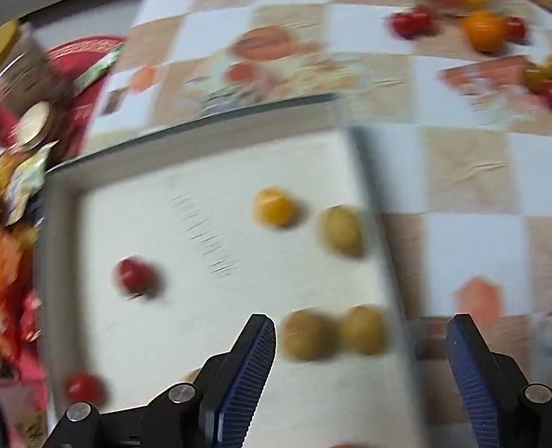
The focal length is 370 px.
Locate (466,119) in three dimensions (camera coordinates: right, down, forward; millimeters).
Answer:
(128, -74, 223)

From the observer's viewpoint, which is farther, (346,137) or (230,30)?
(230,30)

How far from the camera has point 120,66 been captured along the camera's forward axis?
29.7 cm

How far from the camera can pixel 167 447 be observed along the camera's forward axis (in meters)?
0.062

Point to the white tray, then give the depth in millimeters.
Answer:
(58, 237), 230 millimeters

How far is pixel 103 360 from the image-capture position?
213mm

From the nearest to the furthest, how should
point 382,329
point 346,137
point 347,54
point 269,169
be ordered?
point 382,329
point 346,137
point 269,169
point 347,54

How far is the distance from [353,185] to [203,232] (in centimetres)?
9.7

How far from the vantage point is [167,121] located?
0.862 feet

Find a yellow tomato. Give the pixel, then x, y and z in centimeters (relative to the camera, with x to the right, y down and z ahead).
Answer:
(275, 206), at (-0.1, -1.0, 20.6)

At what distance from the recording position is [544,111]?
0.215m

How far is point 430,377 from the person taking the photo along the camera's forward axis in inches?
7.16

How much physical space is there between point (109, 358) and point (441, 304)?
211mm

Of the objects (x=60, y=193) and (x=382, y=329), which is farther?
(x=60, y=193)

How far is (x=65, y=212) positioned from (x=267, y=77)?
0.586 feet

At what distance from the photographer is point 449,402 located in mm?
175

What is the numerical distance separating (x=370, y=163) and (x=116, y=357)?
0.206 meters

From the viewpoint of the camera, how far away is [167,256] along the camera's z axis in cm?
22.6

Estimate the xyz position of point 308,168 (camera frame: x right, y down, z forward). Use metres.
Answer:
(0.020, -0.035, 0.229)
